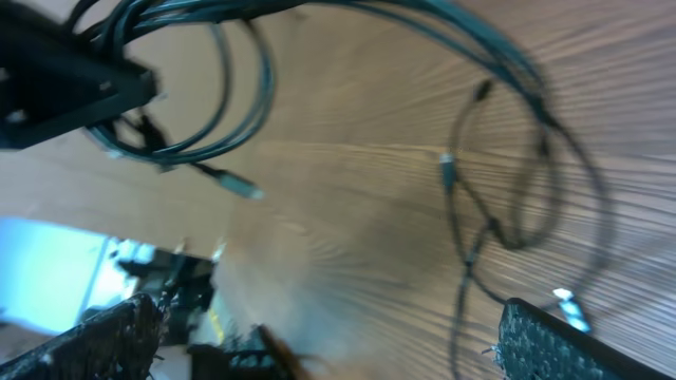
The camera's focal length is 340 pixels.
Need depth of the spot at (389,340) from the camera. Report lengths in m.
0.387 meters
Looking at this photo, what's the depth of the spot at (450,310) in m?
0.335 meters
From the camera's viewpoint, is the spot at (483,311) closer in than the spot at (135,333)? (Y/N)
N
What is the direct line distance between the spot at (63,53) and the spot at (450,310) in m?
0.351 meters
How far does the camera sit from the spot at (63,53) in m?
0.166 meters
Check if the spot at (198,124) is closer to camera than the spot at (55,249). (Y/N)
Y
